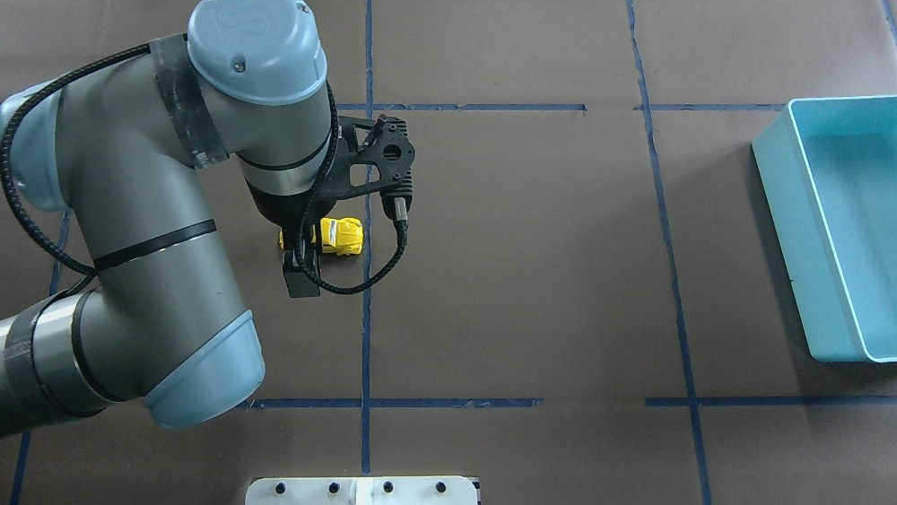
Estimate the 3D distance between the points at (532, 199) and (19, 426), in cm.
64.3
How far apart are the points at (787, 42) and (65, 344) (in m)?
1.024
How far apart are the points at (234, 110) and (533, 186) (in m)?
0.569
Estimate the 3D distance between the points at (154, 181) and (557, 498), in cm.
61.0
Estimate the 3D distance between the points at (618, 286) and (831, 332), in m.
0.240
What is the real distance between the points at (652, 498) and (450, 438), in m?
0.239
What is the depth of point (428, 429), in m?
0.746
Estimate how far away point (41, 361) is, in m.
0.371
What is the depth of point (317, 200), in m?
0.477
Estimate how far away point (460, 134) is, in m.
0.889
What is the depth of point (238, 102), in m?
0.371
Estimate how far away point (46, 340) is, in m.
0.374
